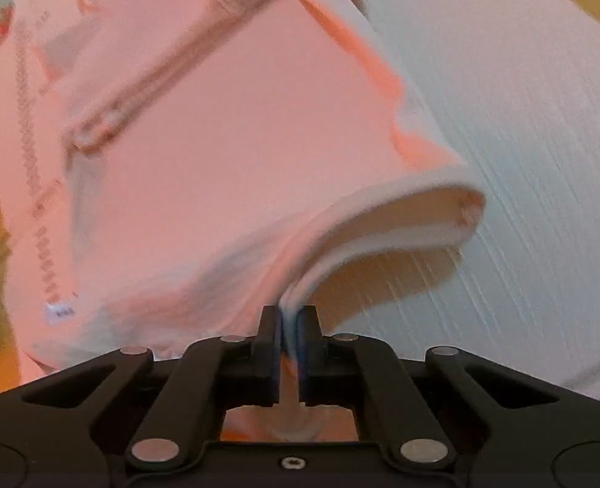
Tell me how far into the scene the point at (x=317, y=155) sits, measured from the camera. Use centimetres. about 25.1 cm
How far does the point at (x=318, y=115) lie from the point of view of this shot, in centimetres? about 25.2 cm
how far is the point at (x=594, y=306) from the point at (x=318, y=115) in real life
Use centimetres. about 17.9 cm
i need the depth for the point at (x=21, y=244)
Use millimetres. about 397 mm
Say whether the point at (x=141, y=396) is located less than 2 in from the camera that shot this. nope
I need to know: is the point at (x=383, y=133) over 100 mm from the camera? yep
